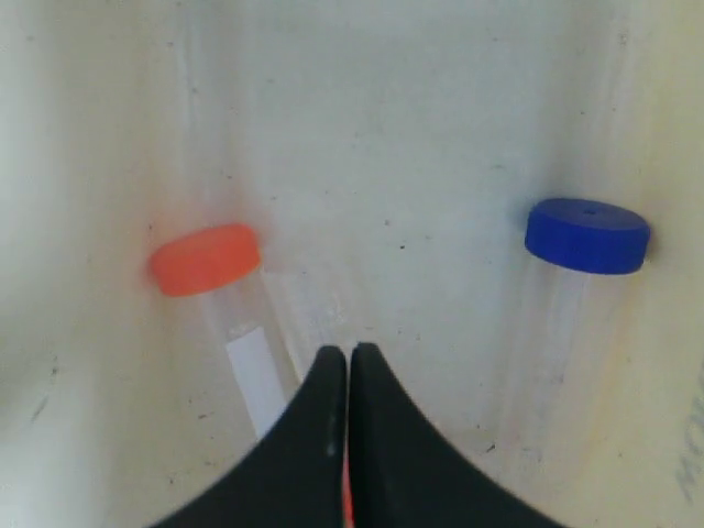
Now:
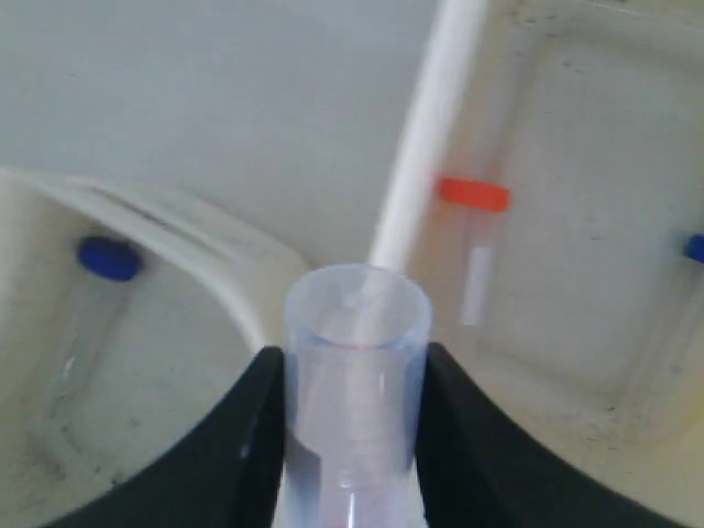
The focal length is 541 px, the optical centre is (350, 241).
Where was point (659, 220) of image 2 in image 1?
[476, 199]
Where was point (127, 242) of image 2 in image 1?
out of view
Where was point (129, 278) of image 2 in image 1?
out of view
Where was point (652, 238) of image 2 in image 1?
[475, 225]
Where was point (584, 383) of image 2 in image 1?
[449, 428]
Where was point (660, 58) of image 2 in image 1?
out of view
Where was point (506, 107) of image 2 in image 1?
[208, 96]
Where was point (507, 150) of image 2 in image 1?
[237, 160]
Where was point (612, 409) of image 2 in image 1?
[492, 449]
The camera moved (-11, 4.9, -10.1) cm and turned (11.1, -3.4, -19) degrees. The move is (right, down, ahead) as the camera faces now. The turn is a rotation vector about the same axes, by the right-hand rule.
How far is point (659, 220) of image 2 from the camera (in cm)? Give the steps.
In image 1: (476, 199)
Lens distortion: small
With the camera's turn undone = (476, 199) rotated by (-11.1, 3.4, 19) degrees = (501, 353)
Parallax in x = 501 − 659 = -158 px
Pixels from centre = 501 − 350 = 151 px
Depth = (focal length × move right − pixels from centre × move ahead) / parallax = (541 × (-11) − 151 × (-10.1)) / (-158) = (-5951 − (-1525.1)) / (-158) = -4425.9 / (-158) = 28.0 cm
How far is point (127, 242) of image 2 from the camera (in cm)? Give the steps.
In image 1: out of view, so can't triangulate
Depth ≈ 35.5 cm
